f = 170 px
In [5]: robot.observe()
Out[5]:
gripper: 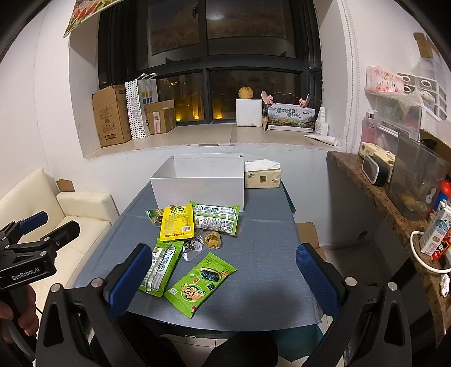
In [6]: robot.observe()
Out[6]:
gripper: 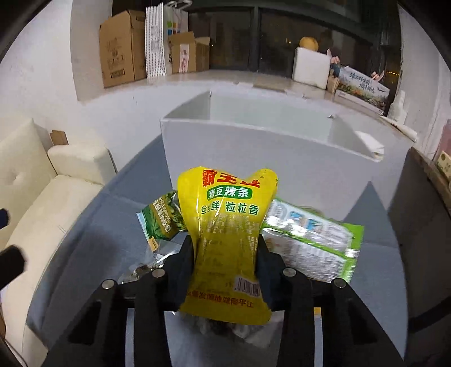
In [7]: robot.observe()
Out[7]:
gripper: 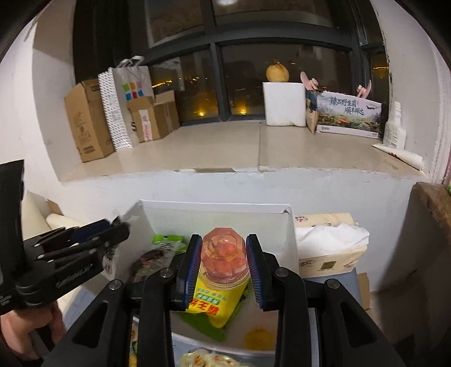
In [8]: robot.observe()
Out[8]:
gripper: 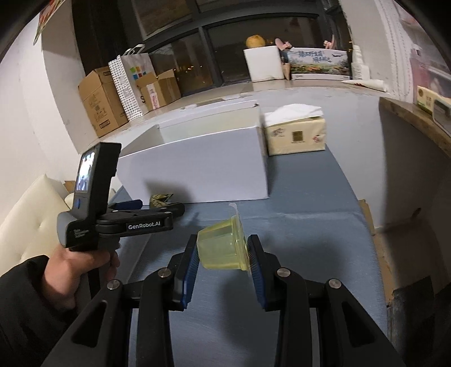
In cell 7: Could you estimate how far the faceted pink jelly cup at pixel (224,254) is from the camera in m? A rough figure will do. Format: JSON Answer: {"answer_m": 0.12}
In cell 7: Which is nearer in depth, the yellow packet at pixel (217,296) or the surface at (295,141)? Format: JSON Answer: {"answer": "yellow packet at pixel (217,296)"}
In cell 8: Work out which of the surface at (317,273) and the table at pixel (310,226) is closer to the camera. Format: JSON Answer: {"answer": "surface at (317,273)"}
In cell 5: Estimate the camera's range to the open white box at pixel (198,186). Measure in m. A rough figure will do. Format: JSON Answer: {"answer_m": 0.50}
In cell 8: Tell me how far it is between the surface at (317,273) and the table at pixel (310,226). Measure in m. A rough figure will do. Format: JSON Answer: {"answer_m": 0.07}
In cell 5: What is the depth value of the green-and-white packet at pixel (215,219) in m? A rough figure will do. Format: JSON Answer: {"answer_m": 0.45}
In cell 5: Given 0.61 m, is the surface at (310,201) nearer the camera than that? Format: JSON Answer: {"answer": false}
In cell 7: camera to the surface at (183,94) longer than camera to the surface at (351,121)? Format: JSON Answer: {"answer": true}
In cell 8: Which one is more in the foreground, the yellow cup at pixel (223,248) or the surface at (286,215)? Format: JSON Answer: {"answer": "yellow cup at pixel (223,248)"}
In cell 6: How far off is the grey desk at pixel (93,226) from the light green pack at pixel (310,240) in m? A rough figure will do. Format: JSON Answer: {"answer_m": 0.30}
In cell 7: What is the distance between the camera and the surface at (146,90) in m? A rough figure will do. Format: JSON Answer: {"answer_m": 0.74}
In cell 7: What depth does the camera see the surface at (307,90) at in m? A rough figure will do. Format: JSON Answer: {"answer_m": 0.56}
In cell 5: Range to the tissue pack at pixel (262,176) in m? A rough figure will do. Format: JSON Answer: {"answer_m": 0.62}
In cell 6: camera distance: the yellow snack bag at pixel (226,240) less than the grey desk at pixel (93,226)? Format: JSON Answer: {"answer": true}
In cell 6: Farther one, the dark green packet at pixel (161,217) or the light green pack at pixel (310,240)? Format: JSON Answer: {"answer": "dark green packet"}
